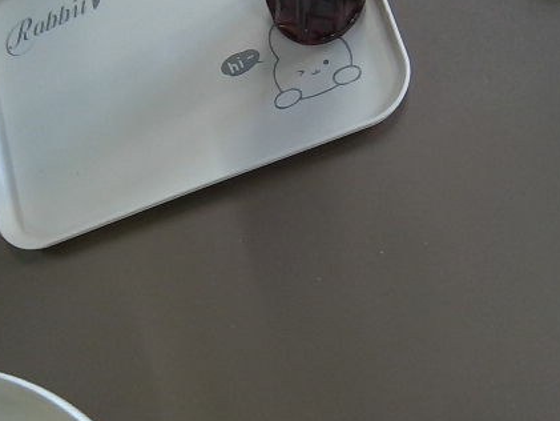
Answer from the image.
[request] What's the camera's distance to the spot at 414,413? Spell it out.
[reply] three hundred fifty-seven millimetres
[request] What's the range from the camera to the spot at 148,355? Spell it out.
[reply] four hundred three millimetres
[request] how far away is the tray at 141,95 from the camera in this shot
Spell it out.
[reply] four hundred forty-one millimetres
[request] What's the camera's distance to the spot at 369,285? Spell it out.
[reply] three hundred seventy-eight millimetres
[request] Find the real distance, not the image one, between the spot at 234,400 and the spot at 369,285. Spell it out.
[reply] one hundred eleven millimetres
